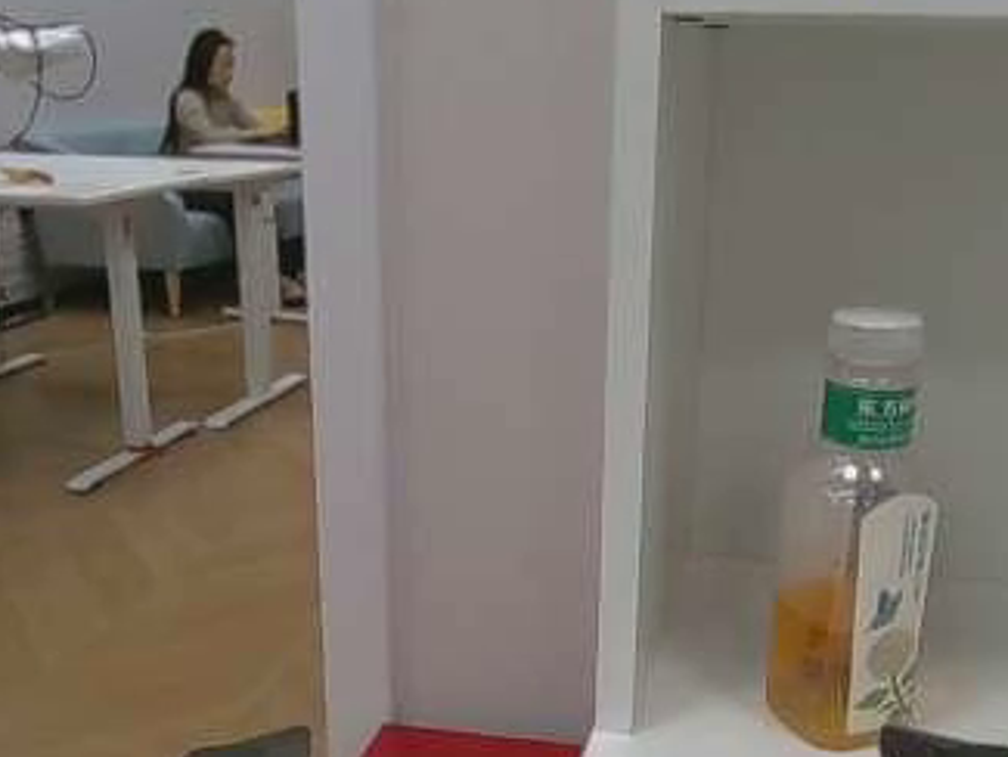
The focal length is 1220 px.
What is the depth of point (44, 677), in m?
2.146
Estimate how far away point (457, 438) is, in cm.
82.3
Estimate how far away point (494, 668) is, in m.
0.871
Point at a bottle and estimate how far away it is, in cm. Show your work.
Location: (857, 538)
Opposite edges: (834, 749), (882, 311)
Size in pixels = √((882 − 834)² + (749 − 311)²) = 441 px
Real size ≈ 20.4 cm
Depth = focal length × real size / size in pixels = 1220 × 20.4 / 441 = 56.4 cm
